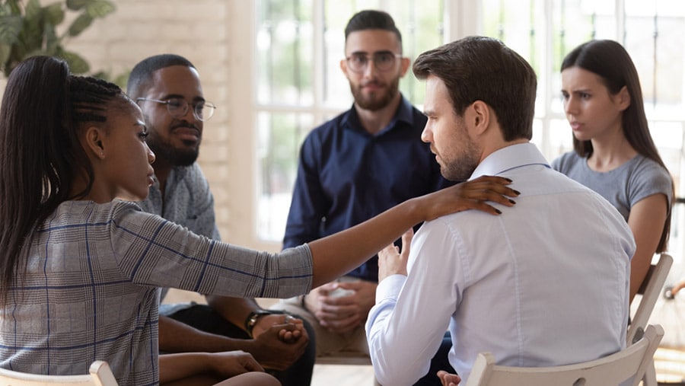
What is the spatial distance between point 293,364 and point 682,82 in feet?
7.50

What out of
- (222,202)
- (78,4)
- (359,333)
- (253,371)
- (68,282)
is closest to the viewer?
(68,282)

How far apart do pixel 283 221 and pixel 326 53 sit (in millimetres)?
864

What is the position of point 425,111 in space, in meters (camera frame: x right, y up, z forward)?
(0.16, 0.16, 1.61)

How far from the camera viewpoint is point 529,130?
1.55 metres

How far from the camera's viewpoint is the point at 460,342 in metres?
1.49

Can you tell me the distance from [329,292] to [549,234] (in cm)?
124

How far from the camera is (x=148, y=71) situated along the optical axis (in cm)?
227

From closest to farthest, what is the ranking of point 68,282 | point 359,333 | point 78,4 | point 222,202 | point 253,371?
point 68,282 → point 253,371 → point 359,333 → point 78,4 → point 222,202

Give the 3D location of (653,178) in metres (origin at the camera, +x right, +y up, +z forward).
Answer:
(0.87, 0.04, 2.26)

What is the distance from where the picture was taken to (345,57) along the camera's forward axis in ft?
9.75

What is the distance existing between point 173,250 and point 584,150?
154cm

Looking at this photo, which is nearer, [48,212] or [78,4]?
[48,212]

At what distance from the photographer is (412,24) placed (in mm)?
3779

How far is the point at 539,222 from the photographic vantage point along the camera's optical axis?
4.64 feet

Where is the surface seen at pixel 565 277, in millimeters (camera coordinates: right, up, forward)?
(385, -145, 1397)

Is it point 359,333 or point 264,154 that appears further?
point 264,154

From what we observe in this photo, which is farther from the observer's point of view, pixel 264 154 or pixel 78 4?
pixel 264 154

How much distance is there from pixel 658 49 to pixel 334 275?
8.08 feet

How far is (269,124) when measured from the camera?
13.2 feet

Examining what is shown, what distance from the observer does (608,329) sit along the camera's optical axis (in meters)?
1.45

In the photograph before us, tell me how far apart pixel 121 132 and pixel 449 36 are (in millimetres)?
2426

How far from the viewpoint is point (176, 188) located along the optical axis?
228cm
